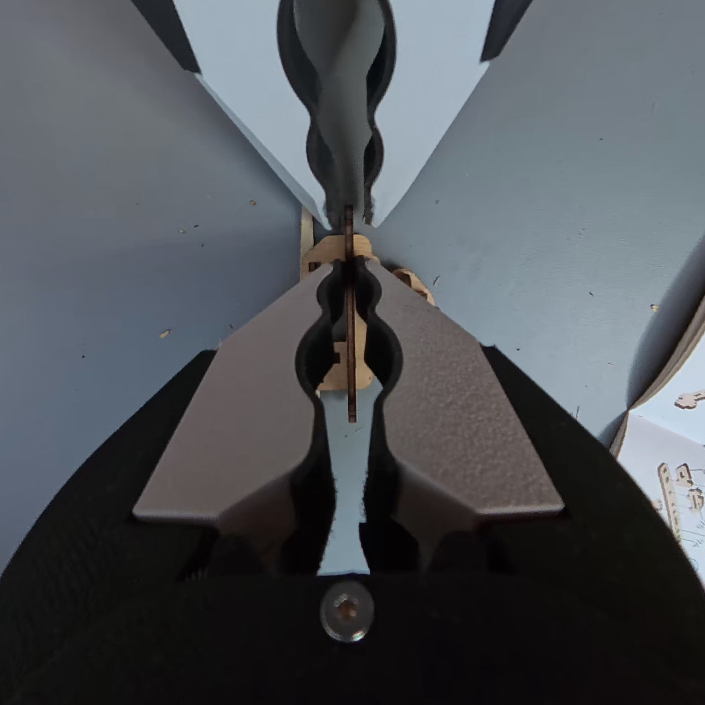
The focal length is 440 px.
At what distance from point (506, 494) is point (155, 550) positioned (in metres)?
0.051

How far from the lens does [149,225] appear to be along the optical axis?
15.4cm

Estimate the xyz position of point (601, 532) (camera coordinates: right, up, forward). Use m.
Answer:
(0.035, -0.025, 0.065)

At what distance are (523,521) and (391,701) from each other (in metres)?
0.030

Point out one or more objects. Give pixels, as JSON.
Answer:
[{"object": "plate", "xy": [350, 324]}]

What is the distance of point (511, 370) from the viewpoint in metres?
0.091

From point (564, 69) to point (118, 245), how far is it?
16.9 centimetres

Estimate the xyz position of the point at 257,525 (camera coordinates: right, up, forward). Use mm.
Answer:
(-14, -25, 70)

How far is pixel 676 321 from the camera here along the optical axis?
168 mm

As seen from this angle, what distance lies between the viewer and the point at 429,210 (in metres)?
0.154

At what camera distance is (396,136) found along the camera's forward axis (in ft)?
0.338

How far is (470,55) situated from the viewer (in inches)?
3.35

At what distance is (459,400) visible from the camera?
0.276 feet

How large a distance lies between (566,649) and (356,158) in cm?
14.2

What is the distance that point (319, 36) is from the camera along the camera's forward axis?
0.137 m
